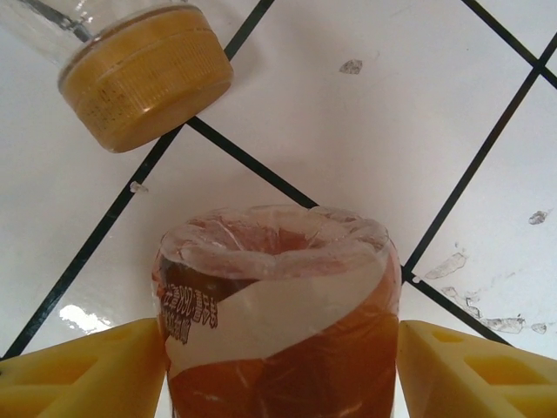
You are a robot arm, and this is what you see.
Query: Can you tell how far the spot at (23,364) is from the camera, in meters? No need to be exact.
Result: 0.07 m
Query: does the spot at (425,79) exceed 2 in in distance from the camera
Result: Yes
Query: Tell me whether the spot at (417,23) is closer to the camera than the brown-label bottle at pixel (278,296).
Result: No
